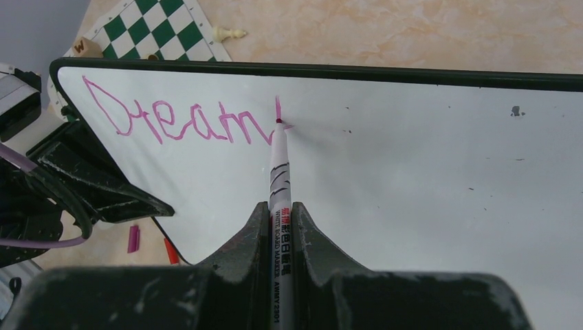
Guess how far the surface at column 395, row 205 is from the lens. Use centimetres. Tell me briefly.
18.6 cm from the camera.

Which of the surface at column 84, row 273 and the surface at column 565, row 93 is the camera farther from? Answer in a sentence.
It would be the surface at column 565, row 93.

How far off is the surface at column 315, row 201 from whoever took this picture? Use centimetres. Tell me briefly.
21.4 cm from the camera.

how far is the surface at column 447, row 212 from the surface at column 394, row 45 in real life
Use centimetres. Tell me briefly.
Somewhere around 26.0 cm.

